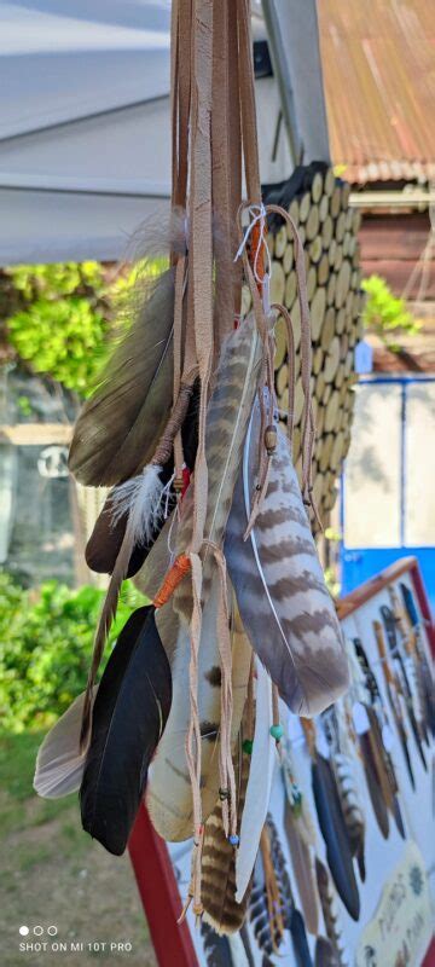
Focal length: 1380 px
[INFO] the hanging feather ornament located at (283, 584) distance to camera: 640 millimetres
[INFO] camera-to-black feather located at (126, 731) distance: 630 millimetres
[INFO] lens-to-hanging craft item on board located at (332, 824) distance: 1118 millimetres
[INFO] the surface at (244, 476) distance to camera: 663 millimetres
[INFO] the surface at (145, 260) z distance from camera: 699 millimetres
[INFO] the long tail feather located at (255, 786) camera range: 670 millimetres
[INFO] sensor-to-surface at (199, 100) distance: 667 millimetres
